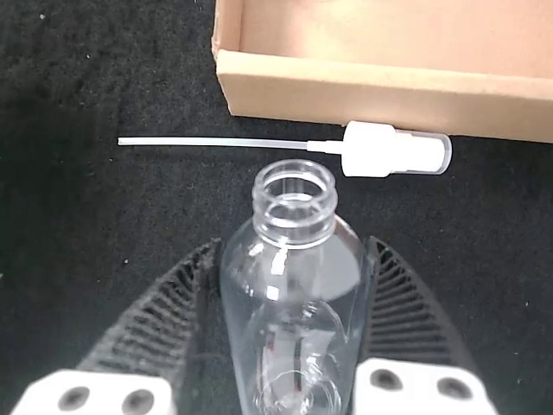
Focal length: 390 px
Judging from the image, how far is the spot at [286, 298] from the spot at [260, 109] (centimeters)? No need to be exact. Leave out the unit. 8
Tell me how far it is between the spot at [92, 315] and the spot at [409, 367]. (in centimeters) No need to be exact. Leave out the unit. 14
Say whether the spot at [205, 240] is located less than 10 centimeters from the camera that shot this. nope
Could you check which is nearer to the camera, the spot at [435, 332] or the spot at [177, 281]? spot at [435, 332]
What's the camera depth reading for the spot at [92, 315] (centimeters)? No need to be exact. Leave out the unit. 17
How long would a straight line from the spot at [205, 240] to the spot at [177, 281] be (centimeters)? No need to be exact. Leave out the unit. 6
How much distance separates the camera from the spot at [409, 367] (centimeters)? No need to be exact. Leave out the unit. 8
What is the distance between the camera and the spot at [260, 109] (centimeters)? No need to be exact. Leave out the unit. 16
